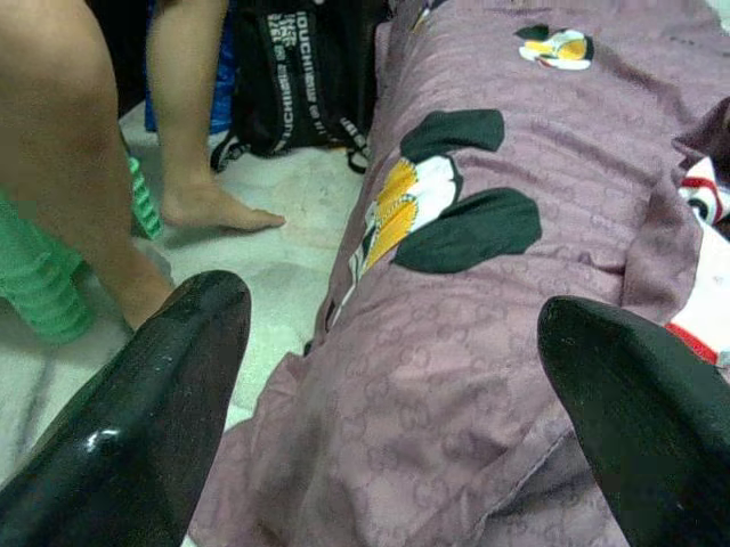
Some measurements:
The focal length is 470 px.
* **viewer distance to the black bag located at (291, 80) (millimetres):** 1060
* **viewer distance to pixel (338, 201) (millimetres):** 1053
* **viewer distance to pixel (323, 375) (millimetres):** 275
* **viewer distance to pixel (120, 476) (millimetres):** 55
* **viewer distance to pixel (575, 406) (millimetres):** 89
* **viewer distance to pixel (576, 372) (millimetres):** 88
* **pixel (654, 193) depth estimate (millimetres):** 299
